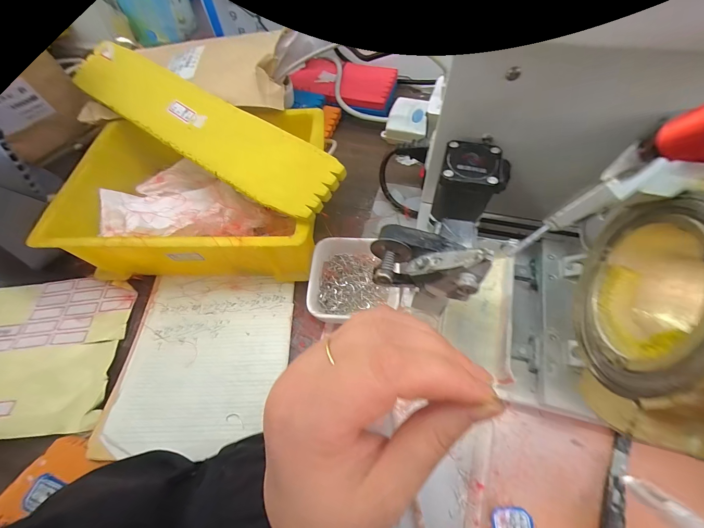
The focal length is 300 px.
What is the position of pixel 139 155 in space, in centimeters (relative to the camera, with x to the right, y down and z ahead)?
(-26.1, -13.3, 36.8)

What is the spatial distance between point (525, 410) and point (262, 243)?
0.815 feet

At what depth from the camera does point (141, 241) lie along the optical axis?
24.8cm

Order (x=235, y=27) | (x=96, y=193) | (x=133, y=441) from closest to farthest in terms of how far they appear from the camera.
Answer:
1. (x=133, y=441)
2. (x=96, y=193)
3. (x=235, y=27)

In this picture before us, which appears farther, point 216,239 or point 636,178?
point 216,239

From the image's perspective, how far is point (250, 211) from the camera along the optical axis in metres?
0.32

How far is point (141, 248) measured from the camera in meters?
0.26

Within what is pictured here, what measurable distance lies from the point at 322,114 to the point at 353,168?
0.273 feet

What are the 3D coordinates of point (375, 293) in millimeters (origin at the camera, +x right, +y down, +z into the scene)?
(22, 28, 285)

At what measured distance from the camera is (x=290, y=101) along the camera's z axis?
0.38 metres

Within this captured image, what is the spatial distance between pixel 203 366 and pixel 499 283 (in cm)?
27.2

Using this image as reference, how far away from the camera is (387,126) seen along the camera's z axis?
371mm

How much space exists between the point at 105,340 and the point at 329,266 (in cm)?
22.5

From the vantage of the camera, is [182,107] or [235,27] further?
[235,27]

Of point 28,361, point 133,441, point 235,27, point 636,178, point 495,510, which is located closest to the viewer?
point 636,178

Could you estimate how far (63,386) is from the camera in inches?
10.52

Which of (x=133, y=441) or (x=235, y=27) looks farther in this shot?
(x=235, y=27)

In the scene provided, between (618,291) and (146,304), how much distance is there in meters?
0.38

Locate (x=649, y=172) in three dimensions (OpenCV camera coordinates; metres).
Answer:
(0.120, -0.037, 0.121)

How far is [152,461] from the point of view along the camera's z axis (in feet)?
0.65

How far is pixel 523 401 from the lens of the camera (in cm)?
22.2

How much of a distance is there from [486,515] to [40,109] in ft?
2.06

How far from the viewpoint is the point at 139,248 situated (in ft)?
0.85
